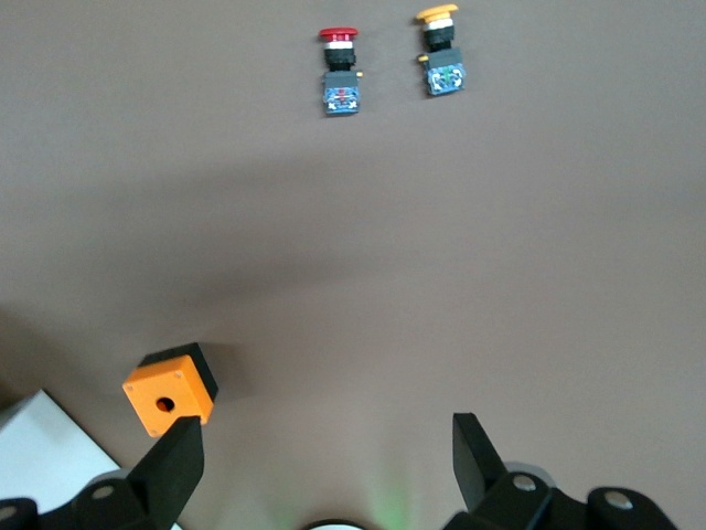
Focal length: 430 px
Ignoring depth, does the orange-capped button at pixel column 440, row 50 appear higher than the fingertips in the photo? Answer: Yes.
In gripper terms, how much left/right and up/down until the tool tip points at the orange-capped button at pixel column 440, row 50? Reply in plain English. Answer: Go 0.097 m right and 0.241 m up.
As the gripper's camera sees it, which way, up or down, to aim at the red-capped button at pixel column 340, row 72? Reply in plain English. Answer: Shift up, then it points at the red-capped button at pixel column 340, row 72.
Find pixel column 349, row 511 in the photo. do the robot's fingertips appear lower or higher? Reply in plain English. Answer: In the photo, the robot's fingertips appear higher than pixel column 349, row 511.
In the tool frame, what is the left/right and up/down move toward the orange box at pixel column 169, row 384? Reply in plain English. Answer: The alignment correction needed for the orange box at pixel column 169, row 384 in the tool frame is 0.196 m left and 0.109 m down.
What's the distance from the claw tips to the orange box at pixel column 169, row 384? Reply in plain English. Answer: My estimate: 0.379 m.
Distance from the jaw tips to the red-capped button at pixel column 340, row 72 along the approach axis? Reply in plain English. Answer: Roughly 0.274 m ahead of the tips.
